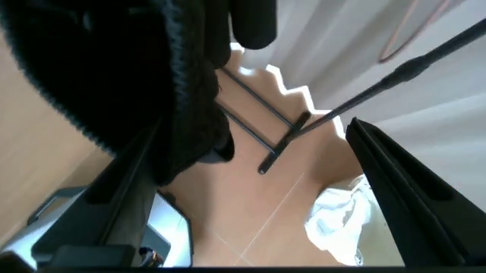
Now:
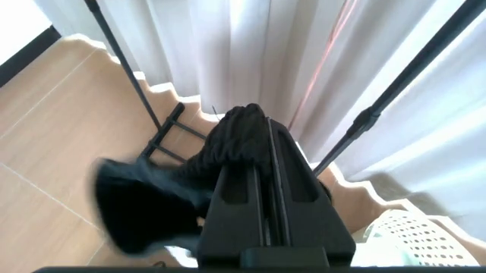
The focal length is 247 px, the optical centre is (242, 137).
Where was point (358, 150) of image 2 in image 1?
[369, 106]
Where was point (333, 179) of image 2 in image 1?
[333, 129]
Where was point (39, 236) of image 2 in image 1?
[38, 128]
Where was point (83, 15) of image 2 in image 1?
out of view
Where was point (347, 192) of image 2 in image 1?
[342, 145]
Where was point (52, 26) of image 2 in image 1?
out of view
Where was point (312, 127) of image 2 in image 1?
[330, 73]
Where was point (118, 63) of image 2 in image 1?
out of view
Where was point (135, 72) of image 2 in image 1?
out of view
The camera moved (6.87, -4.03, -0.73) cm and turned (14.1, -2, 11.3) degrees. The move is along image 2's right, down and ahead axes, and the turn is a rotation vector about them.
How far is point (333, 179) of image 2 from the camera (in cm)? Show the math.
Same point in image 1: (333, 129)
Lens distortion: small
Corrected for the turn = (333, 129) rotated by (-14.1, 2, -11.3) degrees = (347, 171)
Parallax in x = 347 - 333 = 14 px
Pixels from centre = 347 - 242 = 105 px
Depth = (focal length * move right - pixels from centre * move ahead) / parallax = (247 * 6.87 - 105 * (-0.73)) / 14 = (1696.89 - (-76.65)) / 14 = 1773.54 / 14 = 126.7 cm
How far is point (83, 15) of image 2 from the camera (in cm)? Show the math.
Same point in image 1: out of view, so can't triangulate
Depth by eye ~ 127.3 cm
